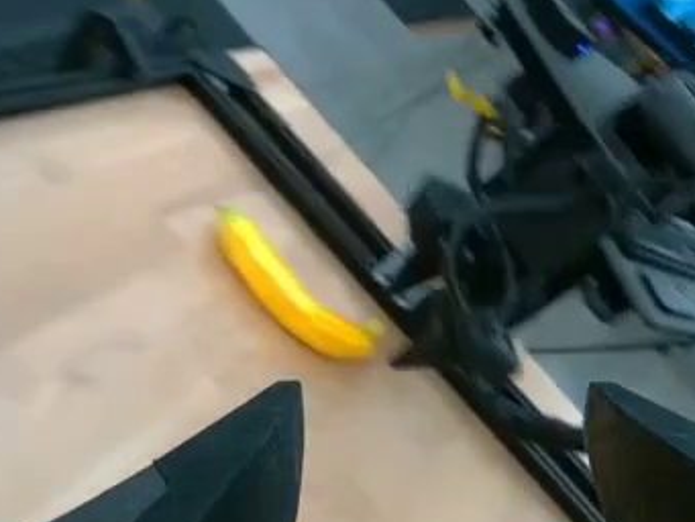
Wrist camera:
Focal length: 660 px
Give me the depth of the surface at (587, 325). Round it. Say it as you would aloud. three hundred twenty centimetres
whats closer to the camera the surface at (265, 192) or the surface at (292, 476) the surface at (292, 476)
Depth check: is the surface at (153, 227) in front of the surface at (365, 127) from the camera's point of view? (yes/no) yes
